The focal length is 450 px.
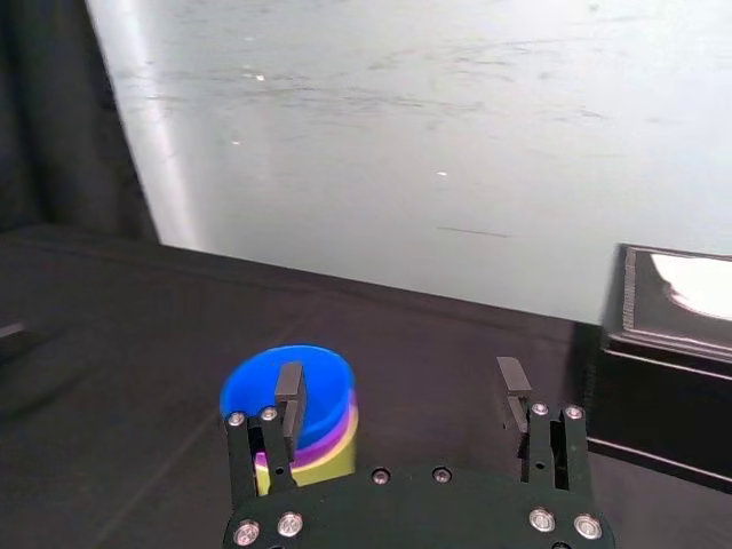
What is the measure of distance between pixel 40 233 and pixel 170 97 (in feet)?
1.131

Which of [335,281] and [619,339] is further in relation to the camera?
[335,281]

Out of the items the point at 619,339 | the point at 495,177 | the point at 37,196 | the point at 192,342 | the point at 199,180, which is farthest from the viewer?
the point at 199,180

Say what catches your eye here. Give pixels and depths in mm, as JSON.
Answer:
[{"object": "blue cup", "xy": [257, 383], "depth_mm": 240}]

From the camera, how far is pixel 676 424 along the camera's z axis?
26.0 centimetres

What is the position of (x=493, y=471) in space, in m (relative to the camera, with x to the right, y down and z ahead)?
(0.080, 0.124, 0.291)

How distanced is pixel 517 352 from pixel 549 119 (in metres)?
0.346

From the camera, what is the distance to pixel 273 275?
534 mm

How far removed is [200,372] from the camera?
395mm

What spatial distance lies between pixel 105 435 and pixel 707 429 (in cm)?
40.2

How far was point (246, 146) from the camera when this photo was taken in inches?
32.67

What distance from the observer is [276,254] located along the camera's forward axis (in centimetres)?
93.4

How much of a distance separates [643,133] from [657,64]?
7.5 cm

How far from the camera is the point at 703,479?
269mm

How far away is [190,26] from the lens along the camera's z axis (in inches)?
29.82

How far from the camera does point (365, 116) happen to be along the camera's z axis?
27.22 inches

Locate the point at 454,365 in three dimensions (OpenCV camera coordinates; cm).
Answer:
(7.1, 7.1, 38.0)

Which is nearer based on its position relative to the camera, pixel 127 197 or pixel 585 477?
pixel 585 477
